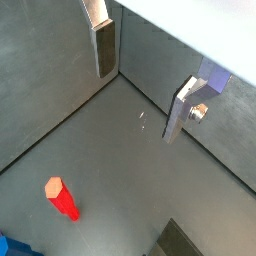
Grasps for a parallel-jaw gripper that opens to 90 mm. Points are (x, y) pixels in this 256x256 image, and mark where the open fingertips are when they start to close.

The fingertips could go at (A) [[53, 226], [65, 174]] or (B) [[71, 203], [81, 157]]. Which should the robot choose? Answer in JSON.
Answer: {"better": "A", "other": "finger_hits_object"}

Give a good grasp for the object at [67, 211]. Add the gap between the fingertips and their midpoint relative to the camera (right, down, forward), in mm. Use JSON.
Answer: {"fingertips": [[48, 215], [74, 182]], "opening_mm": 45, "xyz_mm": [-88, 72, 218]}

